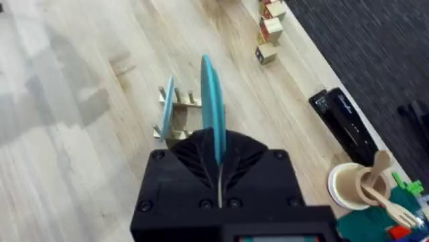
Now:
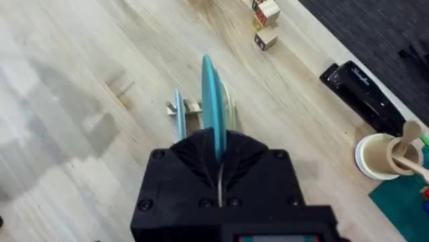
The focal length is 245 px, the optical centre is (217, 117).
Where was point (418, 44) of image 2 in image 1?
[417, 104]
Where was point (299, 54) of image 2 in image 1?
[294, 75]
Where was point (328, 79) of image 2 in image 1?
[316, 103]
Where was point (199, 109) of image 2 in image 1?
[189, 103]
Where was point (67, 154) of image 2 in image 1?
[55, 117]
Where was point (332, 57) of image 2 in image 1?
[323, 84]
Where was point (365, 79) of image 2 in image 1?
[349, 107]
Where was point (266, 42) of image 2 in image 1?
[265, 56]
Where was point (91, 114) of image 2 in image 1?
[88, 86]
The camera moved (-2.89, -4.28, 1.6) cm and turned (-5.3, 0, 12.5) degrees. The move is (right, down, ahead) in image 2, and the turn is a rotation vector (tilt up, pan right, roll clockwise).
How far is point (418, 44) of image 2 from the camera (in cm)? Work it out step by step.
Same point in image 1: (417, 104)
Lens distortion: small
With the camera's turn undone = (417, 104) rotated by (5.3, 0, -12.5) degrees = (410, 37)
Shift in x = 410 - 418 = -8 px, too small to triangulate
Depth ~ 130.5 cm
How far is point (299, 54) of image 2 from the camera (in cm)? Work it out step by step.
Same point in image 1: (294, 75)
Lens distortion: small
With the camera's turn undone = (294, 75) rotated by (5.3, 0, -12.5) degrees = (282, 35)
Shift in y = 35 - 54 = -19 px
Pixels from centre = 35 - 117 = -82 px
Depth = (focal length * move down - pixels from centre * move ahead) / shift = (245 * (-4.28) - (-82) * 1.6) / (-19) = (-1048.6 - (-131.2)) / (-19) = -917.4 / (-19) = 48.3 cm
